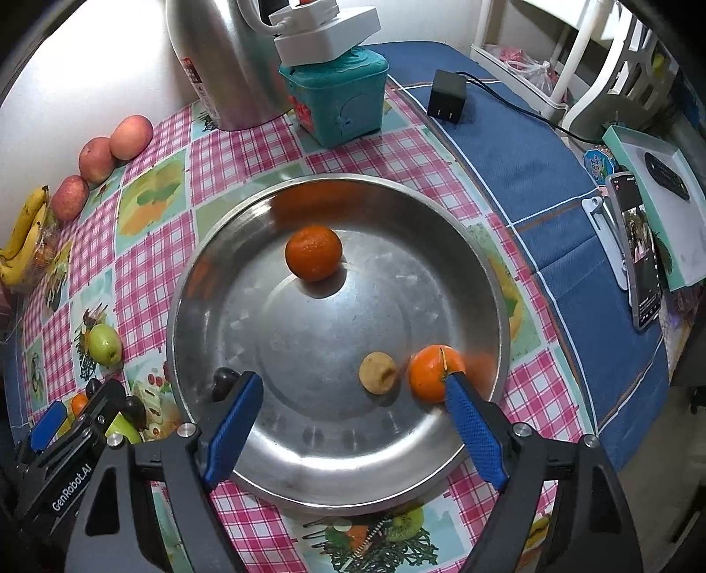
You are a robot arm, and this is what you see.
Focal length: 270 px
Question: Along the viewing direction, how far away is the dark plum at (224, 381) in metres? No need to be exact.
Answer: Looking through the camera, the dark plum at (224, 381) is about 0.17m away.

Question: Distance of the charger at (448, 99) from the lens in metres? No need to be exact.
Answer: Seen from the camera, the charger at (448, 99) lies at a depth of 0.21m.

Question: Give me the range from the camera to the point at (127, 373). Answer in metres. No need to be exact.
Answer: As far as I can tell, the point at (127, 373) is 0.19m from the camera.

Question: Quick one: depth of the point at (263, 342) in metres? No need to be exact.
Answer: The z-distance from the camera to the point at (263, 342) is 0.19m.

